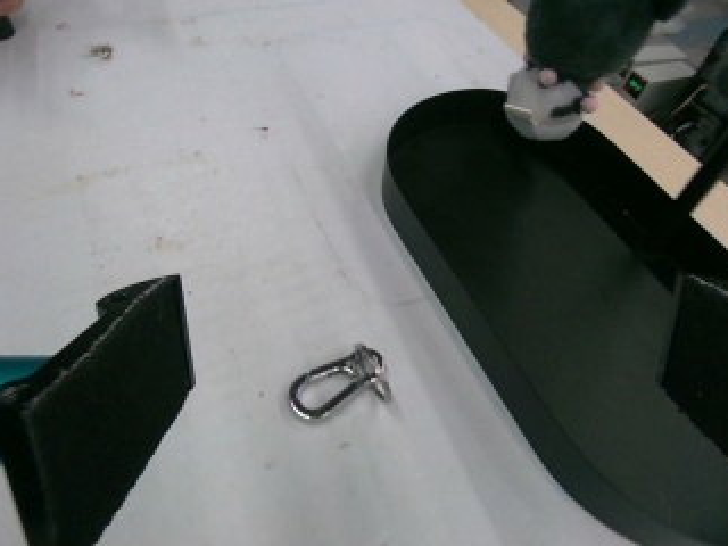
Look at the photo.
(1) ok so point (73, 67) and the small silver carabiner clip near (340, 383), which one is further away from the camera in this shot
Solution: point (73, 67)
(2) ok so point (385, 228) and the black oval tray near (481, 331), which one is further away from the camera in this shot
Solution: point (385, 228)
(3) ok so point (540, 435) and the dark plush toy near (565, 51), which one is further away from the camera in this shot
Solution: the dark plush toy near (565, 51)
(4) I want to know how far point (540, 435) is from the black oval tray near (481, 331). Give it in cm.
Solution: approximately 5.3 centimetres
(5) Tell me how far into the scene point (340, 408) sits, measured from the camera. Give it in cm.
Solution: approximately 22.9 centimetres
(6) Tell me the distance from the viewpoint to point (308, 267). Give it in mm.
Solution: approximately 276 millimetres
